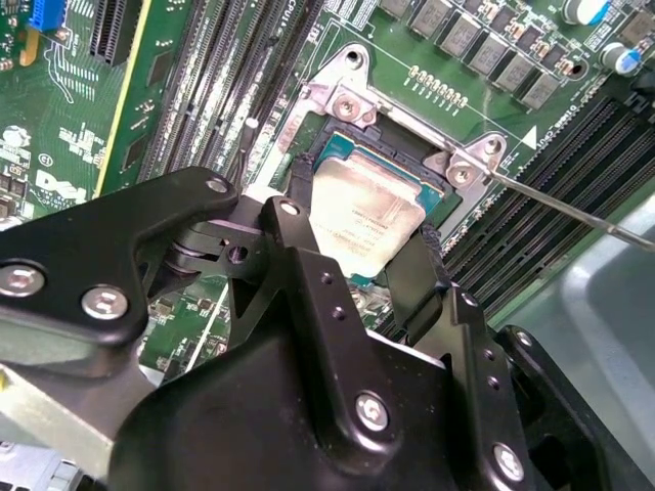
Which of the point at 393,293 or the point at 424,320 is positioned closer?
the point at 424,320

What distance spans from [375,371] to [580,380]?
0.379ft

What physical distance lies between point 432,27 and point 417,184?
4.9cm

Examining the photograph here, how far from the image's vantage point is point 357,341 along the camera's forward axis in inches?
2.88

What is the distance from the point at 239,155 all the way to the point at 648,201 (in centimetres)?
15.3

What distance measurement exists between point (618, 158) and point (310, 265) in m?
0.120

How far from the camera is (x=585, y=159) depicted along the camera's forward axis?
0.138m

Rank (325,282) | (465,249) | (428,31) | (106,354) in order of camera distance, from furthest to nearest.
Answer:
1. (465,249)
2. (428,31)
3. (325,282)
4. (106,354)

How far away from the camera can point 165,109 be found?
135 mm

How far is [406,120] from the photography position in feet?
0.430

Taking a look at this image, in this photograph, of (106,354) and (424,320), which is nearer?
(106,354)

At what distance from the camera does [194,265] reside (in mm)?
103

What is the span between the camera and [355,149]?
0.136m

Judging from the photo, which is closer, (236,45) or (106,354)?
(106,354)

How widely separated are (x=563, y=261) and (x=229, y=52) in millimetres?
149

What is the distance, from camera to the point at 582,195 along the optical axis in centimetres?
14.6

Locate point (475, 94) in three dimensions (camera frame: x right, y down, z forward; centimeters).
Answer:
(4.8, -4.8, 13.0)

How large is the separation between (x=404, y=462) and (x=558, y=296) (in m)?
0.134

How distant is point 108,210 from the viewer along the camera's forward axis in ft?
0.264

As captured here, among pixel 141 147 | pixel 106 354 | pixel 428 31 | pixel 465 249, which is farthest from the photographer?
pixel 465 249

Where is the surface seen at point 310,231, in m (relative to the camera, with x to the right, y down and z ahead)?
(-0.004, -0.003, 0.102)

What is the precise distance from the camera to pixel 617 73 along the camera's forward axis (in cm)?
11.9

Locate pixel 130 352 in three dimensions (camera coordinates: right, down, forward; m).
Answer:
(-0.031, 0.017, 0.064)
